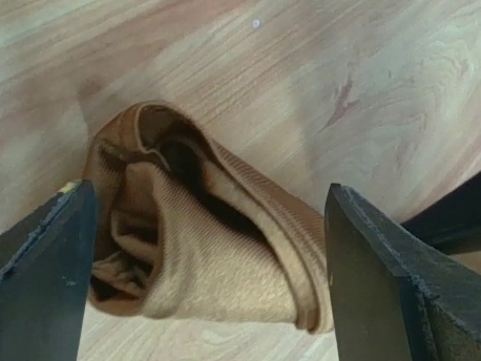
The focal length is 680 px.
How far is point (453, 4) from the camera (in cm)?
33.4
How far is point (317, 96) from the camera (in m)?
0.26
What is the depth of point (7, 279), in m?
0.09
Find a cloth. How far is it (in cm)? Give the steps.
Location: (210, 239)
Endpoints: (202, 318), (217, 144)
Apparent span = sqrt((217 - 202)^2 + (318 - 144)^2) = 175 px
Real span: about 4.6 cm
Distance from the camera = focal length * real span / apparent span = 680 * 4.6 / 175 = 17.9 cm
